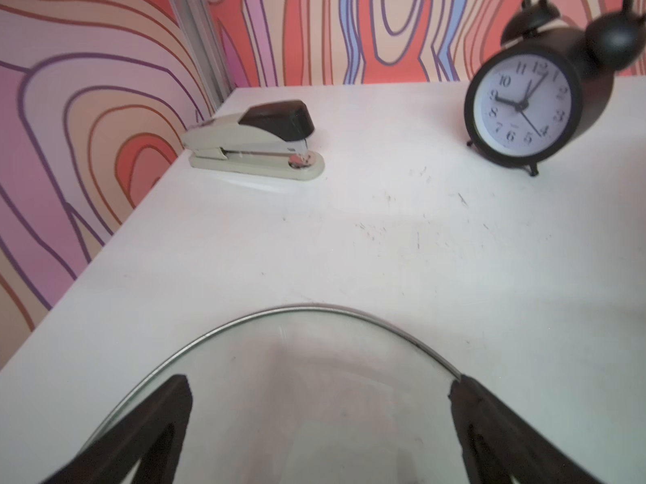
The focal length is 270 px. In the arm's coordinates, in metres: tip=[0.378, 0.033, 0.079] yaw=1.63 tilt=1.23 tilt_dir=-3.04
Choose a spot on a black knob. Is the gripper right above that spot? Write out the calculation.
Black knob: pixel (616, 34)
Spot straight below the gripper: (335, 432)
Offset right in the picture ~ 0.191 m
Offset up in the picture ~ 0.176 m
Picture right, in the arm's axes = (cos(yaw), sin(yaw)) = (cos(1.63), sin(1.63)) = (-0.059, 0.998)
Picture up, in the arm's axes = (-sin(yaw), cos(yaw)) = (-0.998, -0.059)
Move = offset right * picture right + offset up * picture up = 0.191 * (-0.059, 0.998) + 0.176 * (-0.998, -0.059) = (-0.187, 0.180) m
New position = tip + move = (0.378, 0.033) + (-0.187, 0.180) = (0.191, 0.213) m
Length of the move = sqrt((-0.187)**2 + 0.180**2) = 0.260 m
Lined up (within 0.02 m)? 0.260 >= 0.02, so no
